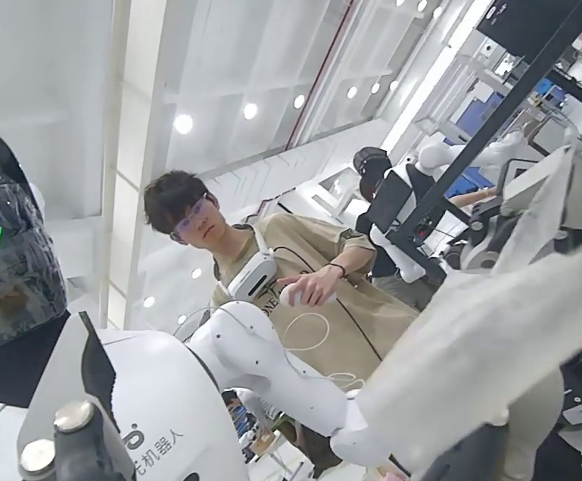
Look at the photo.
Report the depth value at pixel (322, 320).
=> about 0.828 m
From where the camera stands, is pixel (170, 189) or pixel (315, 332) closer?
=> pixel (315, 332)
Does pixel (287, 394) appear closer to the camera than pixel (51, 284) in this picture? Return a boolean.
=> false
